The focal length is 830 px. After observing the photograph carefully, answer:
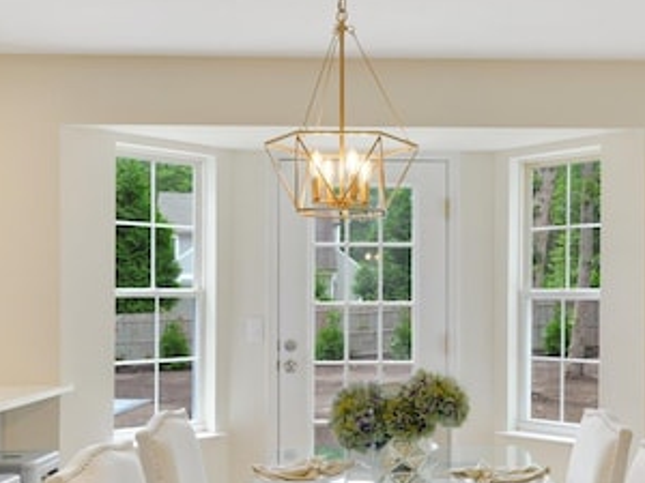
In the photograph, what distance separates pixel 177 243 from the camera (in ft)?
15.1

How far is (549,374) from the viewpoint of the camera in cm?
436

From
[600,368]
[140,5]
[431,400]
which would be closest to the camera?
[431,400]

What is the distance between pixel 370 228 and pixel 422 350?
74cm

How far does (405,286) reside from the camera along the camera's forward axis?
15.1 feet

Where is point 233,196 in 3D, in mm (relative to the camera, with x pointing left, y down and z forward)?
(477, -242, 4739)

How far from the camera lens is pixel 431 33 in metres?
3.58

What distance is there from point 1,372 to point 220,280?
1175 mm

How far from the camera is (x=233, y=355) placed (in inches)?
183

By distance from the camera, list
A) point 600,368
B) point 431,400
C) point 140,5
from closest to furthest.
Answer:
point 431,400 < point 140,5 < point 600,368

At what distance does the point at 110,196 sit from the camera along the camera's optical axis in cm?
427

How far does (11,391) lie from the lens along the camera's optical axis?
3.75 meters

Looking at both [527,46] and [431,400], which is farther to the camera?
[527,46]

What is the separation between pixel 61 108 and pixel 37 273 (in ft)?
2.54

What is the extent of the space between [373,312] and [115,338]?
53.0 inches

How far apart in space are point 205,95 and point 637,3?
6.55ft

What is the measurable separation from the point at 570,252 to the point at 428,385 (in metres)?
2.32

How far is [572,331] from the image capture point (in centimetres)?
426

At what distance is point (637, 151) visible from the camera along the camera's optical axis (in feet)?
12.7

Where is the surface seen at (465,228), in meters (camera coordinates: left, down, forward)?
(-0.80, -0.07, 4.57)

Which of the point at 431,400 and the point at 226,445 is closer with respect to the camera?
the point at 431,400

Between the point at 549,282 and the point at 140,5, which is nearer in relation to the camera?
the point at 140,5

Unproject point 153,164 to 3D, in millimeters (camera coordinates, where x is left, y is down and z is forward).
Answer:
(865, -396, 4566)
